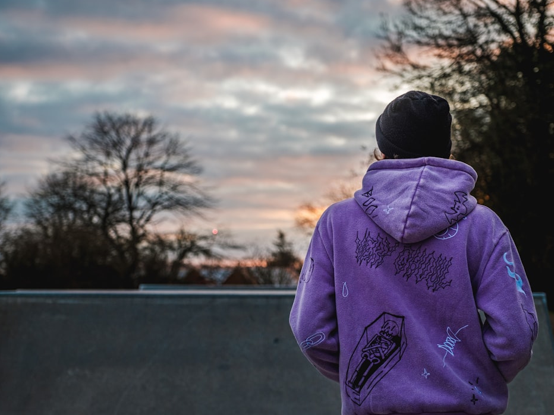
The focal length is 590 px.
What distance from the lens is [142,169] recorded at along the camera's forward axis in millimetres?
26249

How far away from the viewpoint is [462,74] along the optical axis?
13.7 m

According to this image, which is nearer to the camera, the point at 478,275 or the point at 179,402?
the point at 478,275

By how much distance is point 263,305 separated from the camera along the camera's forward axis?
523 cm

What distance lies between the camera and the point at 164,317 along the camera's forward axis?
5290 mm

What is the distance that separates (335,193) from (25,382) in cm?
1855

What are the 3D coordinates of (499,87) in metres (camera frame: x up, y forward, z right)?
(2.64, 12.89, 4.89)

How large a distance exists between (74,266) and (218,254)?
31.1 feet

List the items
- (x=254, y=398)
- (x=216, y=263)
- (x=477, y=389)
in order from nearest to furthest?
(x=477, y=389) → (x=254, y=398) → (x=216, y=263)

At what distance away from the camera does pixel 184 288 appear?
9782 mm

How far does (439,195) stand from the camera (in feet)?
5.46

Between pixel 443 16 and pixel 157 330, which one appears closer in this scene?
pixel 157 330

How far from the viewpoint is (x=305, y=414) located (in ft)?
15.8

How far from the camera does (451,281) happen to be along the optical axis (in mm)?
1634

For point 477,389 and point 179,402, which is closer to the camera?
point 477,389

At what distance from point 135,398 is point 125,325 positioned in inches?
25.9

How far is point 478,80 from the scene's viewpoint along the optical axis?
13.4m

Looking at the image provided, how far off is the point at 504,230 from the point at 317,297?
0.58 metres

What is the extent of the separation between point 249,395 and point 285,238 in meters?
23.2

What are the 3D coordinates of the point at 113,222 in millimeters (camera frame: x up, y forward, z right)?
(-628, 24722, -6890)

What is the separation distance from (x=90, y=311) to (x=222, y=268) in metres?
17.8

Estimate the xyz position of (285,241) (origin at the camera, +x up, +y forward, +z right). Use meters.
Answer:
(-1.43, 24.24, 0.36)

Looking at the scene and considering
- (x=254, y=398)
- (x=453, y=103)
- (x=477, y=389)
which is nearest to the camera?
(x=477, y=389)
